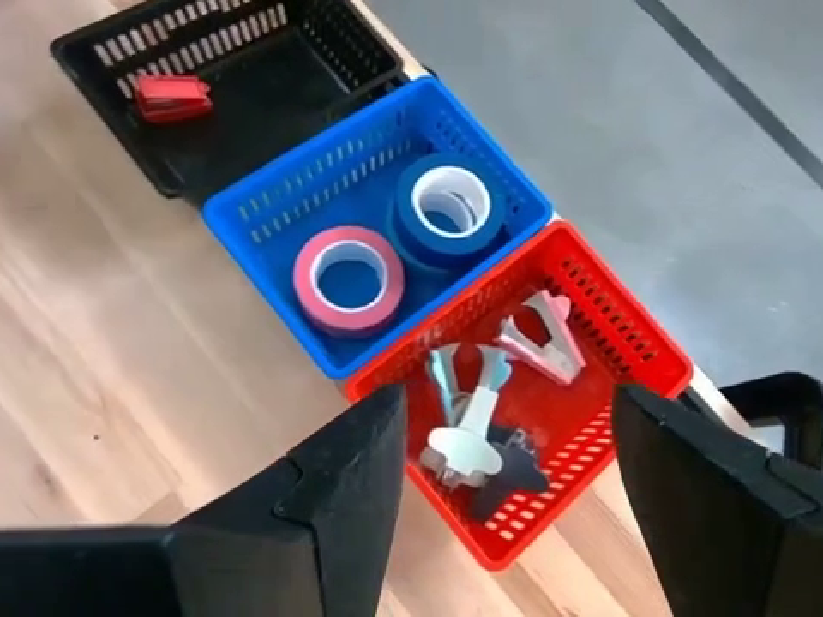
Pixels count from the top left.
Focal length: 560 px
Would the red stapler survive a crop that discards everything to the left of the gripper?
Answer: No.
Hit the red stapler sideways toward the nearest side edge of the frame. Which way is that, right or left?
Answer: Left.
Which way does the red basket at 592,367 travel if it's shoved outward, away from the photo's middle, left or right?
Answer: Right.
